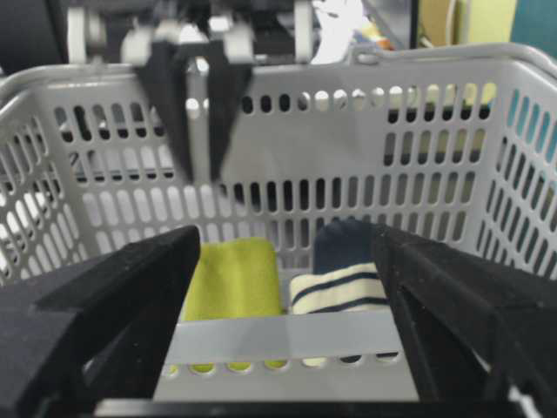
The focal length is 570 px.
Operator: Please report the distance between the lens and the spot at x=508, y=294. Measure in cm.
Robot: 9.3 centimetres
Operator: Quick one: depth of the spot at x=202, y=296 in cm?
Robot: 39.6 centimetres
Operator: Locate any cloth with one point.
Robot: x=236, y=279
